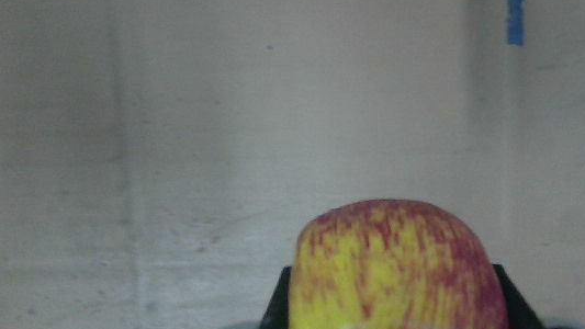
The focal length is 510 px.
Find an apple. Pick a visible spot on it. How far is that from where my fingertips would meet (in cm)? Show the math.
Where the fingertips would meet: pixel (391, 293), depth ≈ 16.0 cm
Apple: pixel (396, 292), depth ≈ 12.2 cm
Forward = object depth - fingertip depth = 12.2 - 16.0 = -3.8 cm
Right of the fingertips ≈ -0.2 cm
Down from the fingertips ≈ -1.4 cm
Straight-line distance = √(forward² + right² + down²) = √((-3.8)² + (-0.2)² + (-1.4)²) = 4.1 cm
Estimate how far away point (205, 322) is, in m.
0.340
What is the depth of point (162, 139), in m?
0.323
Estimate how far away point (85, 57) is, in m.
0.316
